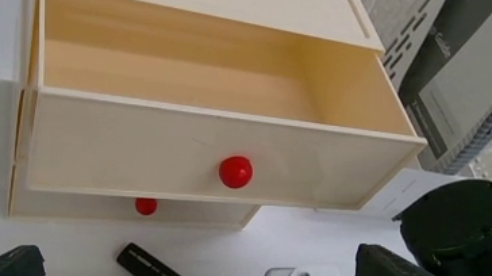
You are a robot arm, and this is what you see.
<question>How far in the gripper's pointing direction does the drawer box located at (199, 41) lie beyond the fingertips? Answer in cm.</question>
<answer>Looks like 26.1 centimetres.</answer>
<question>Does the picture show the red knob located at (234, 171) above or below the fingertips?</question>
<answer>The red knob located at (234, 171) appears above the fingertips in the picture.</answer>
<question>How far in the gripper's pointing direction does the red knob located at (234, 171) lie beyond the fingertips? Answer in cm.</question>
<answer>Looks like 11.5 centimetres.</answer>
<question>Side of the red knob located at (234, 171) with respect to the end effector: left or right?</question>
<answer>That's right.</answer>
